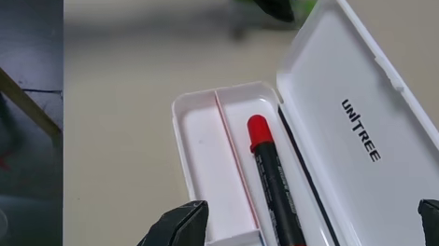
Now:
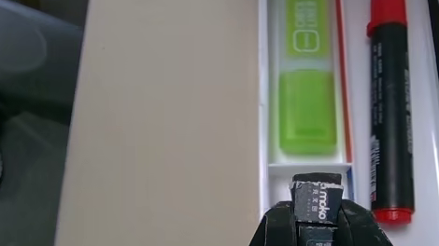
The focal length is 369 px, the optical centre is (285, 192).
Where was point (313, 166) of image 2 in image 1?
[236, 236]
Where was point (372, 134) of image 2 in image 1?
[269, 209]
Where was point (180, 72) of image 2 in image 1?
[136, 202]
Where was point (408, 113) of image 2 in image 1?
[287, 190]
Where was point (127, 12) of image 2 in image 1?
[93, 174]
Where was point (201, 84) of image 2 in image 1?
[151, 206]
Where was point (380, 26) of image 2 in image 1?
[257, 145]
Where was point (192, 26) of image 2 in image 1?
[139, 173]
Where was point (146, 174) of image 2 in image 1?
out of view
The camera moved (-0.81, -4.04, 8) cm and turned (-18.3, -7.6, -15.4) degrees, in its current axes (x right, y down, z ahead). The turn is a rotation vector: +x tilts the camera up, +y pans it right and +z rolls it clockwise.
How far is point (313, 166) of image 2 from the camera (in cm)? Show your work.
In image 1: (236, 236)
Lens distortion: small
Without the rotation = (236, 236) rotated by (18.3, 7.6, 15.4) degrees = (291, 110)
Parallax in y = 110 - 166 = -56 px
Pixels from centre = 110 - 192 = -82 px
Depth = (focal length × move down - pixels from centre × move ahead) / parallax = (369 × (-4.04) - (-82) × 8) / (-56) = (-1490.76 - (-656)) / (-56) = -834.76 / (-56) = 14.9 cm
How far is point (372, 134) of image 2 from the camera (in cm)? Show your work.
In image 1: (269, 209)
Lens distortion: small
Without the rotation = (269, 209) rotated by (18.3, 7.6, 15.4) degrees = (330, 91)
Parallax in y = 91 - 134 = -43 px
Pixels from centre = 91 - 192 = -101 px
Depth = (focal length × move down - pixels from centre × move ahead) / parallax = (369 × (-4.04) - (-101) × 8) / (-43) = (-1490.76 - (-808)) / (-43) = -682.76 / (-43) = 15.9 cm
